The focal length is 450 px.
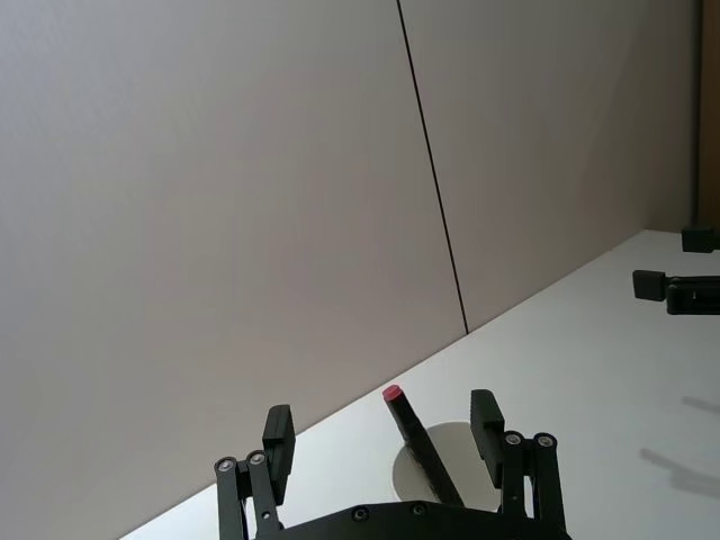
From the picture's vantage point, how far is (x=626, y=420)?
446 mm

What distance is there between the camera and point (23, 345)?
38.8cm

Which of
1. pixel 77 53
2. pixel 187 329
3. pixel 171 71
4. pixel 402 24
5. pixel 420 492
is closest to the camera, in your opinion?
pixel 420 492

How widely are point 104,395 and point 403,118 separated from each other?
43.6cm

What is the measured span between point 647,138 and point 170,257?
770mm

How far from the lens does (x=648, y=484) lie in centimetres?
38.1

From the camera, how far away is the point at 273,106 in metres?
0.453

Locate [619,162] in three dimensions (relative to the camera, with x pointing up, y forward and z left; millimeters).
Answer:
(167, 727, -426)

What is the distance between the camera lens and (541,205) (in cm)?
66.5

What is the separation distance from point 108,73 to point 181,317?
233 millimetres

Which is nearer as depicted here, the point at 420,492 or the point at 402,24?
the point at 420,492

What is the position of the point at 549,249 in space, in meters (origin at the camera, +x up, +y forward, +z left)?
(0.022, 0.694, -0.295)

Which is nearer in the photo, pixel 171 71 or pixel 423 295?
pixel 171 71

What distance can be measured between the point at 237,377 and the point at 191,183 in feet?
0.703

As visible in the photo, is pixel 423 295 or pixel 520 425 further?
pixel 423 295

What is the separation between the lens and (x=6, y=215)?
1.197 ft

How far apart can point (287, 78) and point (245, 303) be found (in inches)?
9.43

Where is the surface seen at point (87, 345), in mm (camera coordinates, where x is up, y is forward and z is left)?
(-78, 413, 258)

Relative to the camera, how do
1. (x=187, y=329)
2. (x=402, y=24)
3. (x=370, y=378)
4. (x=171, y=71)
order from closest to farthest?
(x=171, y=71)
(x=187, y=329)
(x=402, y=24)
(x=370, y=378)

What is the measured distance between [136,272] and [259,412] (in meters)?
0.209

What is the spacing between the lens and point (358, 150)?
1.663ft

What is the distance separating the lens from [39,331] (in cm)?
39.2

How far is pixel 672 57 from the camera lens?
0.729 metres
